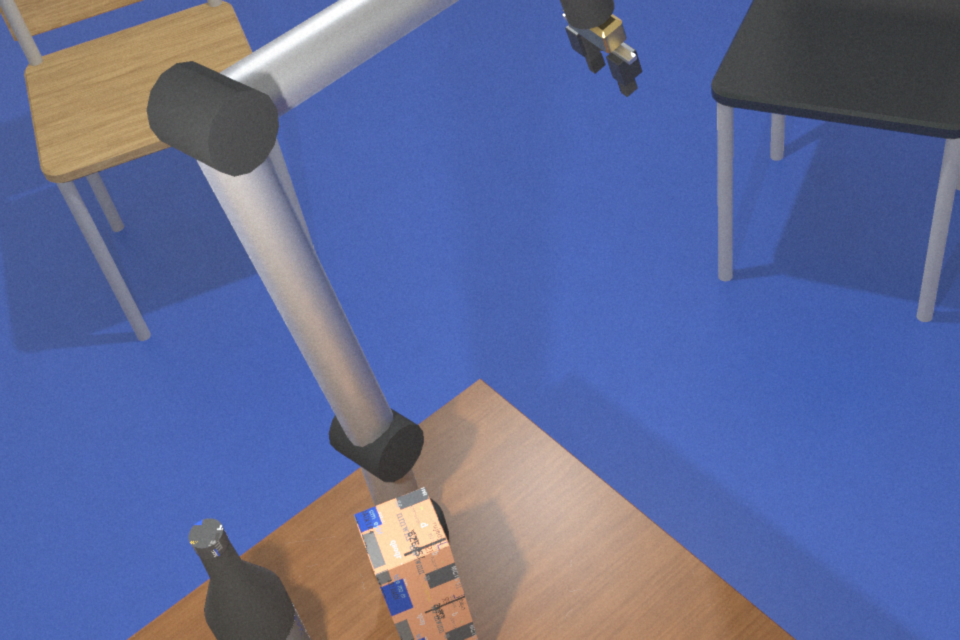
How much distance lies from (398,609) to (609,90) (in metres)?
1.967

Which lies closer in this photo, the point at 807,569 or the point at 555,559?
the point at 555,559

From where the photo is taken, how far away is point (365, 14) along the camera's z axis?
938 millimetres

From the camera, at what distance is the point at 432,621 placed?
1151 mm

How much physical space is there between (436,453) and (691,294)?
42.39 inches

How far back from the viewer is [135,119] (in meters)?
2.264

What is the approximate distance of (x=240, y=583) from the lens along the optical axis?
1.070 metres

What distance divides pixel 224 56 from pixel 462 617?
1.523m

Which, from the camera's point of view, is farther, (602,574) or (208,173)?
(602,574)

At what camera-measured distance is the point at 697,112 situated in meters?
2.763

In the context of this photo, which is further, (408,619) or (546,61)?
(546,61)

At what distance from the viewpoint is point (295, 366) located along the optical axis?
2.406m

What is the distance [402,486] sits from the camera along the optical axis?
1.245m

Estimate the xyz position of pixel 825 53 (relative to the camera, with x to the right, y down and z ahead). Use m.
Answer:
(0.598, -0.461, 2.092)

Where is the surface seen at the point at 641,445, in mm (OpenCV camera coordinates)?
(287, 223, 2150)

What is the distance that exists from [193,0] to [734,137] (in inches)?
64.96

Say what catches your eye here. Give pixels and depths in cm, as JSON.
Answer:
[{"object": "bottle", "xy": [242, 592], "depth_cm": 107.2}]

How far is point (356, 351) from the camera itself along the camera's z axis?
1.097 metres
